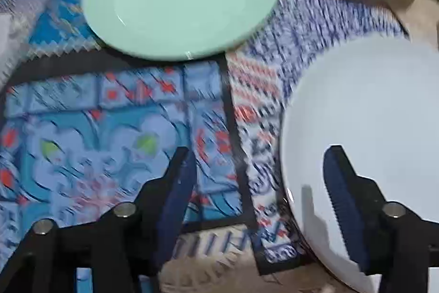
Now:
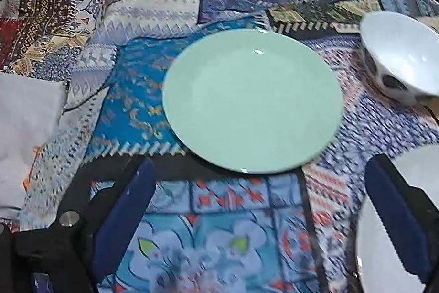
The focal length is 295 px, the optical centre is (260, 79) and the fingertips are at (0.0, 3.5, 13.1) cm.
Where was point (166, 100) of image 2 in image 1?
out of view
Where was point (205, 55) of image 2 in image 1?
out of view
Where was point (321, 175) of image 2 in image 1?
[247, 64]
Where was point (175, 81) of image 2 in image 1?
out of view
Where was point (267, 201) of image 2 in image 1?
[180, 93]
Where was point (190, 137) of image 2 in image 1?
[104, 29]
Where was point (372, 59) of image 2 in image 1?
out of view
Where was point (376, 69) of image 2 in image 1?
out of view
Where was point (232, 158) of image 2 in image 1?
[143, 44]
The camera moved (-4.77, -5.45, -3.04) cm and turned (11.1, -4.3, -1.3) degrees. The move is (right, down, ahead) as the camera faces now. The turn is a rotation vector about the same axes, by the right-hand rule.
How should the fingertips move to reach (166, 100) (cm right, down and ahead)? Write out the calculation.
In image 1: out of view, so can't triangulate
Depth ≈ 27.8 cm
Right of the camera ≈ -9.2 cm
Down from the camera ≈ 2.0 cm
Offset = (right, down, depth) - fingertips = (-9.2, 2.0, 27.8) - (0.0, 3.5, 13.1) = (-9.2, -1.5, 14.7) cm
If I closed now, would that point be between the fingertips? no
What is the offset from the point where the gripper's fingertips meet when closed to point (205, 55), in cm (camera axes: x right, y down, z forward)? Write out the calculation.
In image 1: out of view, so can't triangulate
Depth ≈ 33.2 cm
Right of the camera = (x - centre x) × depth / focal length = (205 - 260) × 33.2 / 295 = -6.2 cm
Down from the camera = (y - centre y) × depth / focal length = (55 - 79) × 33.2 / 295 = -2.7 cm
Offset = (right, down, depth) - fingertips = (-6.2, -2.7, 33.2) - (0.0, 3.5, 13.1) = (-6.2, -6.2, 20.1) cm
If I closed now, would that point be between the fingertips? no
